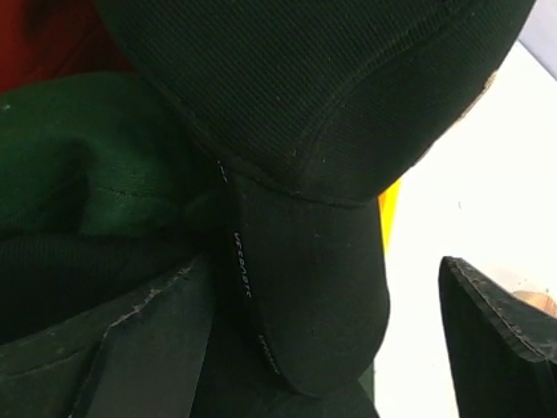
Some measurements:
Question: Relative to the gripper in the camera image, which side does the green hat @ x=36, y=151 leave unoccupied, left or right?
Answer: right

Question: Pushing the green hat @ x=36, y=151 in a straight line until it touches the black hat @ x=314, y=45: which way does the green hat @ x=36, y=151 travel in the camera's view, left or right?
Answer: right

